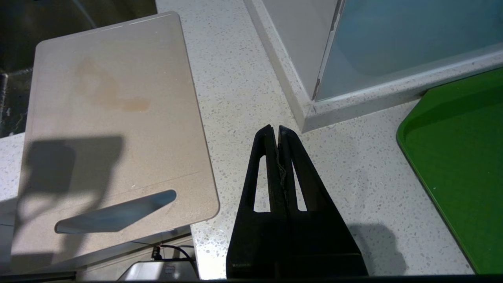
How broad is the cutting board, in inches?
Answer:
about 10.7 inches
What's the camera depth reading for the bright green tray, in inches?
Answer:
about 13.5 inches
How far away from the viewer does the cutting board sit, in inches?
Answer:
about 15.7 inches
